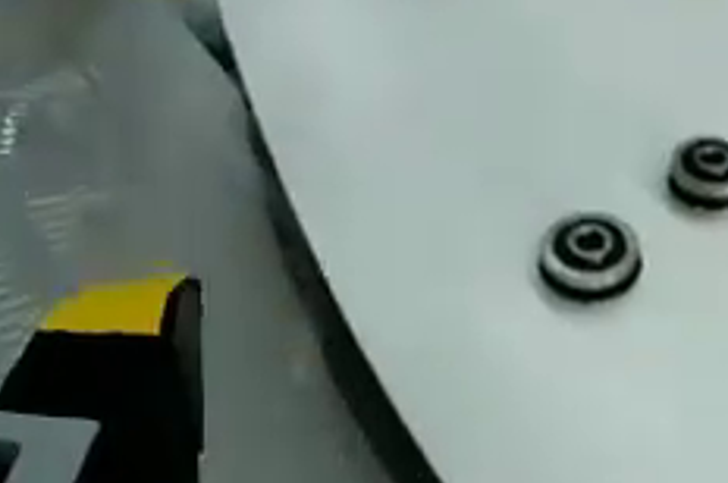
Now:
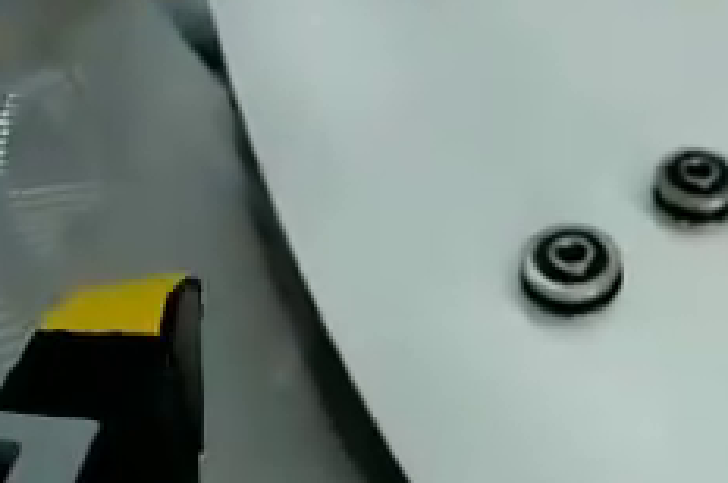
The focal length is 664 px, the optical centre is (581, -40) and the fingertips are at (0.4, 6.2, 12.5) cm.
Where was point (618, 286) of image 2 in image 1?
[636, 273]
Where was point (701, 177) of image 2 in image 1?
[715, 164]
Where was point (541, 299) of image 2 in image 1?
[560, 287]
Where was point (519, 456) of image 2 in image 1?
[542, 444]
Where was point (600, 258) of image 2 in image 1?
[619, 246]
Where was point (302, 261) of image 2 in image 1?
[320, 256]
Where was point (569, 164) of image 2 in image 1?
[581, 155]
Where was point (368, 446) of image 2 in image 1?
[391, 437]
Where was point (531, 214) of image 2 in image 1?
[549, 204]
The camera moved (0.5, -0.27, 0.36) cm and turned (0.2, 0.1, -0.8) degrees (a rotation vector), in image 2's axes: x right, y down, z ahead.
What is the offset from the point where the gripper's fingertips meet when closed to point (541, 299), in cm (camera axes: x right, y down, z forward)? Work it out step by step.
Same point in image 1: (560, 287)
Lens distortion: too large to triangulate
Depth by eye ≈ 24.4 cm
Right of the camera ≈ -1.6 cm
Down from the camera ≈ 13.8 cm
Offset = (right, down, depth) - fingertips = (-1.6, 13.8, 24.4) - (0.4, 6.2, 12.5) = (-2.0, 7.6, 11.9) cm
If I closed now, would that point be between the fingertips? no
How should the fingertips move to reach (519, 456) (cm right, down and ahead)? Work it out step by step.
Same point in image 1: (542, 444)
Lens distortion: too large to triangulate
Depth by eye ≈ 18.7 cm
Right of the camera ≈ -2.2 cm
Down from the camera ≈ 17.6 cm
Offset = (right, down, depth) - fingertips = (-2.2, 17.6, 18.7) - (0.4, 6.2, 12.5) = (-2.6, 11.4, 6.2) cm
If I closed now, would that point be between the fingertips? no
